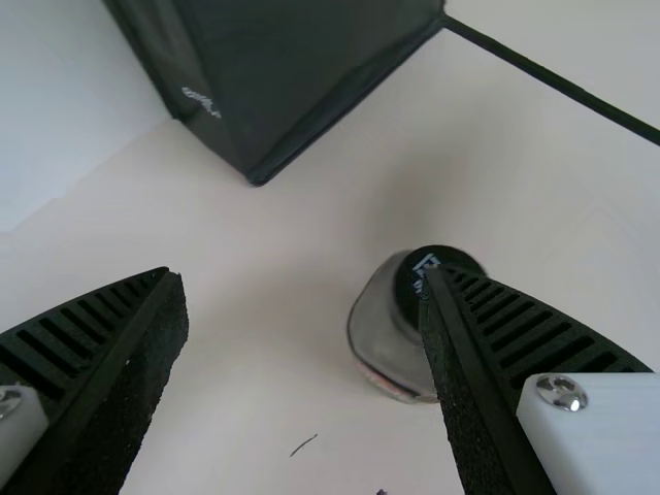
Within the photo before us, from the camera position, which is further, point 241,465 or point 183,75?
point 183,75

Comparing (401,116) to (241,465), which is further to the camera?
(401,116)

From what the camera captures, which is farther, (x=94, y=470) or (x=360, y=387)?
(x=360, y=387)

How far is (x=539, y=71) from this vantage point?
1.327 ft

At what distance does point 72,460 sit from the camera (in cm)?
6.4

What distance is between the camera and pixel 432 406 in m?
0.287

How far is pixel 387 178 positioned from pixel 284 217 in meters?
0.099

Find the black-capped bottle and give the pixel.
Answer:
(384, 327)

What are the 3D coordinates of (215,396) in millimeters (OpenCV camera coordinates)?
(-86, 115, 298)

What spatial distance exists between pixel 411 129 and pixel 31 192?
1.155 feet

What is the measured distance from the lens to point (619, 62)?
404 mm

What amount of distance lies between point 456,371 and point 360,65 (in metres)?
0.341

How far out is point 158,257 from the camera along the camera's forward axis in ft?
1.134

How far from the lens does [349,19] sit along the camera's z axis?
319 millimetres

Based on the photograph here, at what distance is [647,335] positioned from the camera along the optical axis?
0.298 meters

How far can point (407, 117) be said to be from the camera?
0.391 meters

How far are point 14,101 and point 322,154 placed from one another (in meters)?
0.245

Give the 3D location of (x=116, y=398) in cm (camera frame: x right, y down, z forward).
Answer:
(-4.2, 3.1, 7.8)
